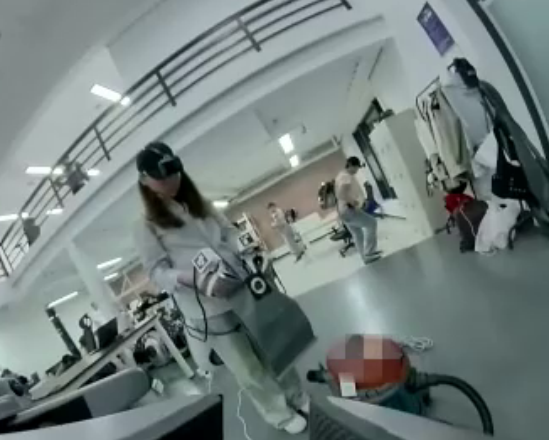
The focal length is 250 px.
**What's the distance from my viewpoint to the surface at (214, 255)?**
90.4 centimeters.

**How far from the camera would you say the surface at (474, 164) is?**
188.4 centimeters.

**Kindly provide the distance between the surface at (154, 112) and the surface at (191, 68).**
76.9 centimeters.

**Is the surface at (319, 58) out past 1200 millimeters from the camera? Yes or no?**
Yes.

